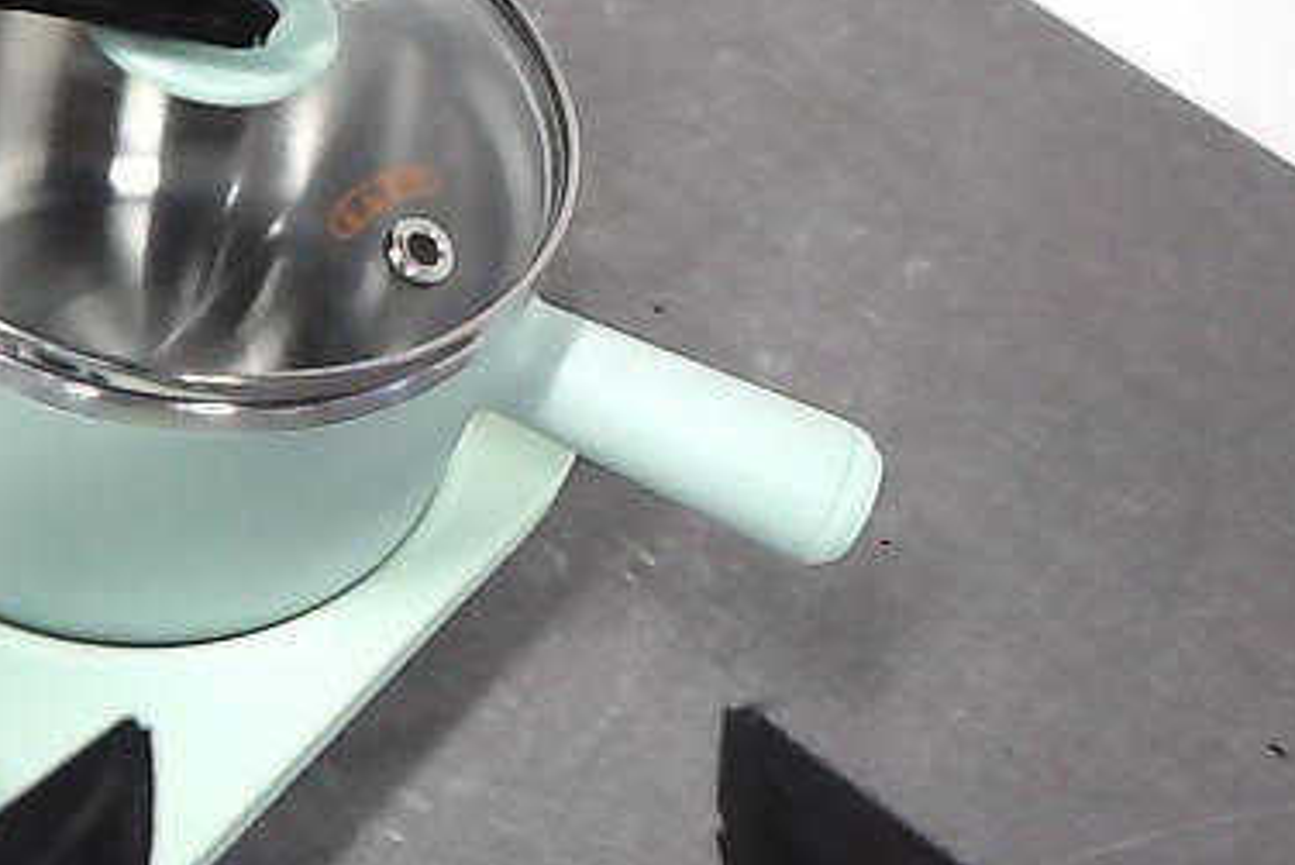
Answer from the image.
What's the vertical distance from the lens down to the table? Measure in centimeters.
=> 35.3 cm
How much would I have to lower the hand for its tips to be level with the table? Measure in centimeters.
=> 24.2 cm
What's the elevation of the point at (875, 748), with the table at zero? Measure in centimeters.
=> 0.0 cm
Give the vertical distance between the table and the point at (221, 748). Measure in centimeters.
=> 5.5 cm
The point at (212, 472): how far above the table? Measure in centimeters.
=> 12.2 cm
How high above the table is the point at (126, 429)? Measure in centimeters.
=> 13.4 cm
